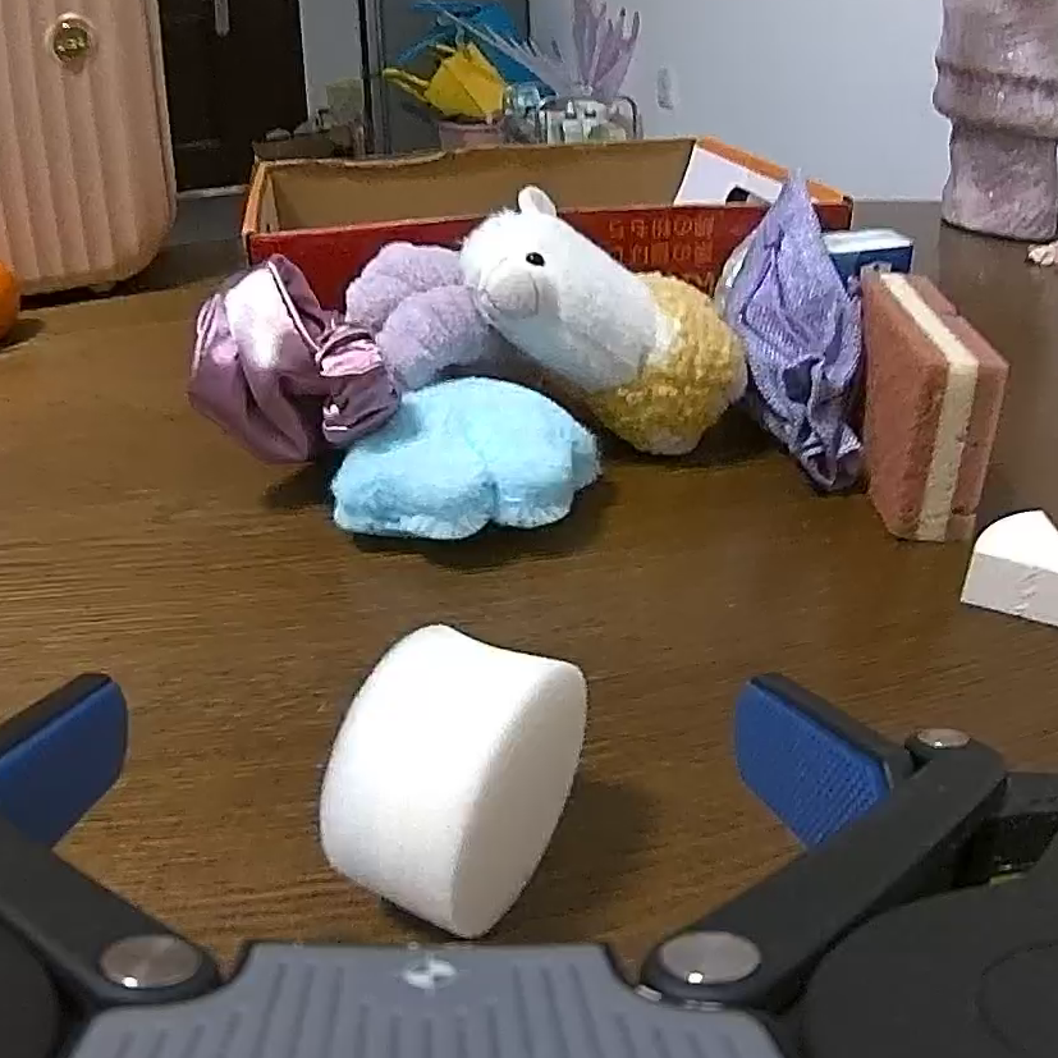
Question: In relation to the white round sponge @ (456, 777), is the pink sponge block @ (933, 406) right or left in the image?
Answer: right

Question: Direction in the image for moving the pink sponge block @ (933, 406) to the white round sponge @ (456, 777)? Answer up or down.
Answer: down

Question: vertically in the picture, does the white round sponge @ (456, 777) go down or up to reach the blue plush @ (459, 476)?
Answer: up

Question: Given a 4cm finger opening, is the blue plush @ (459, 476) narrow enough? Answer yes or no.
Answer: no

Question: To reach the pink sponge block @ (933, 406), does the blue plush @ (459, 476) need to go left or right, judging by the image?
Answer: right

